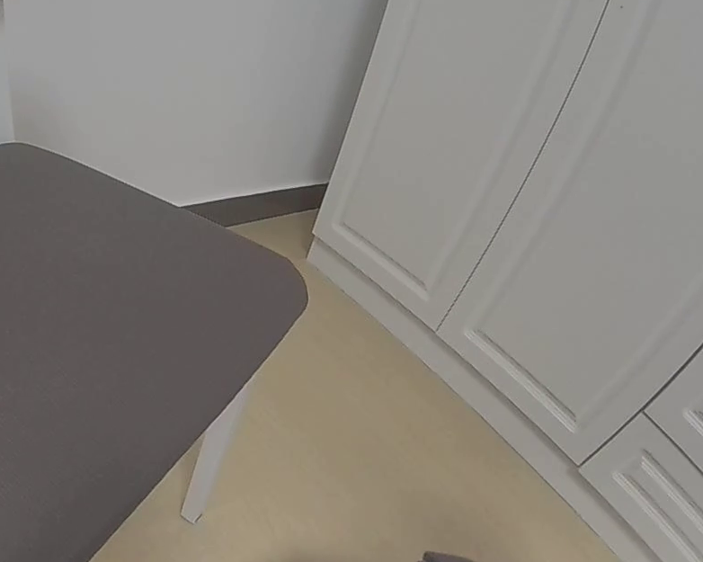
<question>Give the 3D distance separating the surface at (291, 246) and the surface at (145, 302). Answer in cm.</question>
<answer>About 101.0 cm.</answer>
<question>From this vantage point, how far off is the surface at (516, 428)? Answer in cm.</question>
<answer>About 96.7 cm.</answer>
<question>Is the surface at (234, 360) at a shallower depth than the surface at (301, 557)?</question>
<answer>Yes.</answer>
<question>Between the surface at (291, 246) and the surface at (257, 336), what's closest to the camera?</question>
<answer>The surface at (257, 336).</answer>
